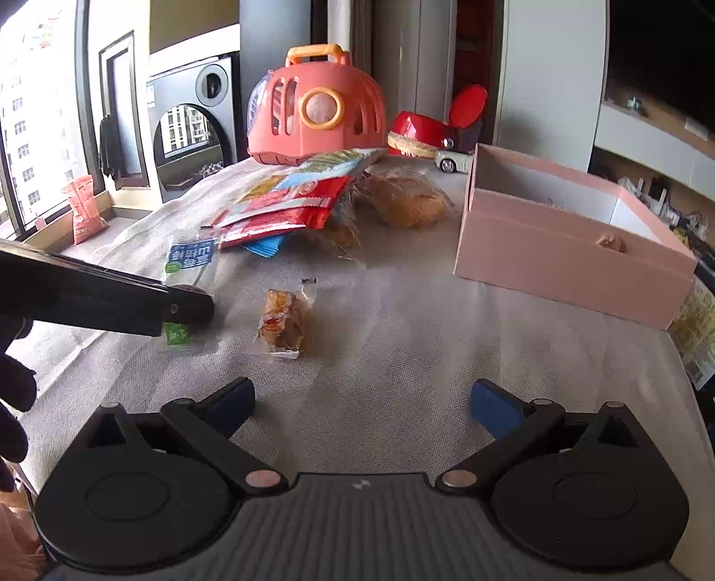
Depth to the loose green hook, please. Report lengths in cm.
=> Not in the image
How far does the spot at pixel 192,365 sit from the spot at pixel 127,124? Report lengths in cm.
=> 208.2
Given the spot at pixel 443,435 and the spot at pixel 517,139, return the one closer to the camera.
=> spot at pixel 443,435
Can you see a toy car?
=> Yep
